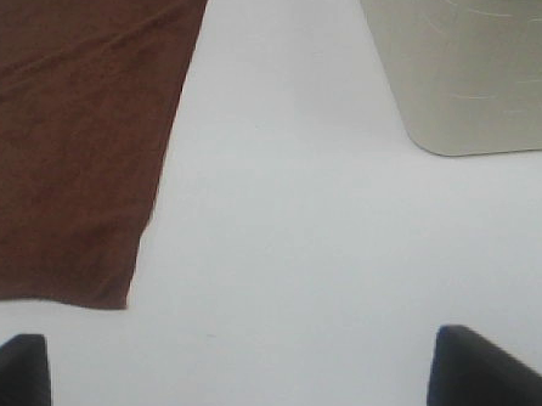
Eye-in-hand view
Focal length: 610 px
Question: What is the direct line distance between pixel (x=10, y=150) and the beige bin @ (x=491, y=43)? Write numbers in words.
Answer: Thirty-five centimetres.

Question: Estimate the distance between the camera and pixel (x=116, y=305). Write numbers in words.
Answer: Thirty-eight centimetres.

Question: From the camera, how far is the beige bin @ (x=491, y=43)? Write numbers in words.
Answer: Thirty-eight centimetres.

